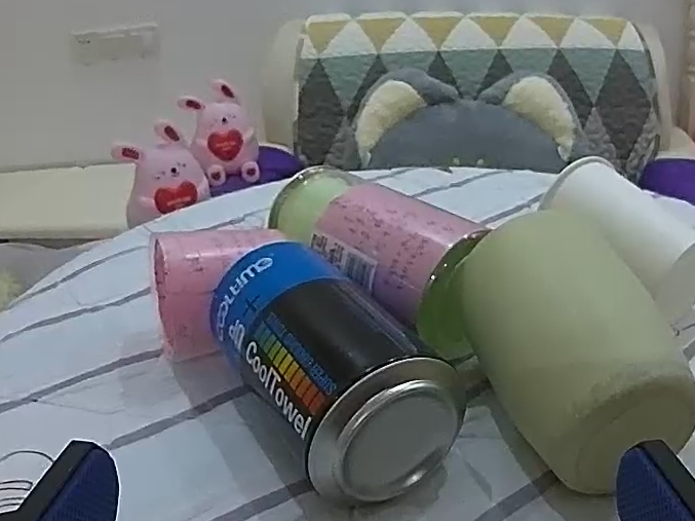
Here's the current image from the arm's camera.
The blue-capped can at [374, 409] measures 53 mm across.
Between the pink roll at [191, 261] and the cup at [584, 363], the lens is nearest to the cup.
